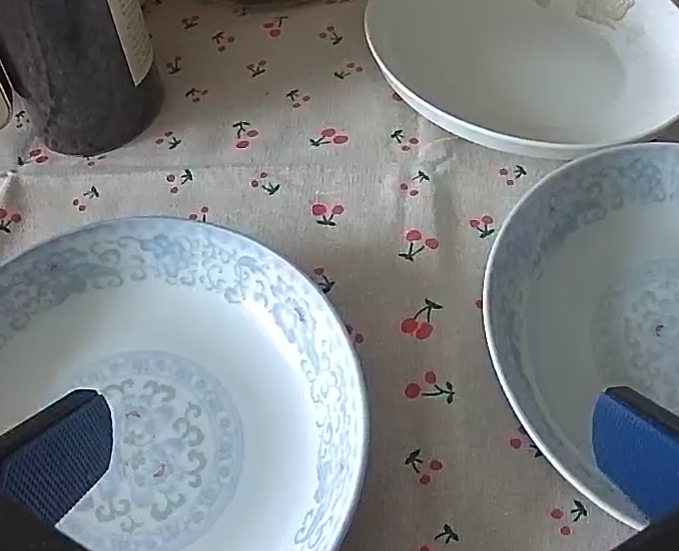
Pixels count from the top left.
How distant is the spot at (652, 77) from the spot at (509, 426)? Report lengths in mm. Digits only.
205
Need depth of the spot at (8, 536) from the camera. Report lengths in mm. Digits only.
74
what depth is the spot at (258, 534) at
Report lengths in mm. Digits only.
235
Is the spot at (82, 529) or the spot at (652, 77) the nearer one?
spot at (82, 529)
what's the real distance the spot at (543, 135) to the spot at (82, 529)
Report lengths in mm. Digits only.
261
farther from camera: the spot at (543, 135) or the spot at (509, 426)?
spot at (543, 135)
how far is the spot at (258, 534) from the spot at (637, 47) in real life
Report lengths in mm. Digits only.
311
